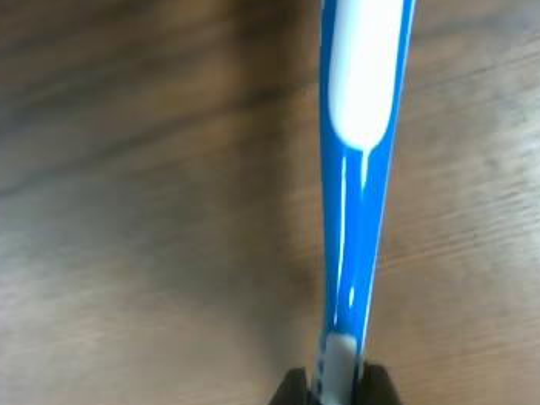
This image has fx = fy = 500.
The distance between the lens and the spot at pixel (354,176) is 0.066 m.
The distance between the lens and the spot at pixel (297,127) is 0.081 m.
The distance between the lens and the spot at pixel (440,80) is 0.074 m.
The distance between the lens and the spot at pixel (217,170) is 0.086 m.
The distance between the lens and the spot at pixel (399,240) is 0.092 m.
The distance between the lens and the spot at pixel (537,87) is 0.073 m.
